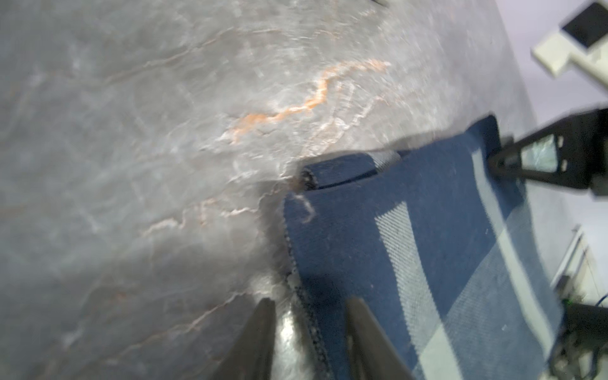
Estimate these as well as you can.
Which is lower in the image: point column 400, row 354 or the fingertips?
point column 400, row 354

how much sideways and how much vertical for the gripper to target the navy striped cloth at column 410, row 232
6.8 centimetres to the right, then 0.1 centimetres up

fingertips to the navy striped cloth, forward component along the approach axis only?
approx. 4.8 centimetres

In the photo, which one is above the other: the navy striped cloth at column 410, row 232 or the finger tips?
the navy striped cloth at column 410, row 232

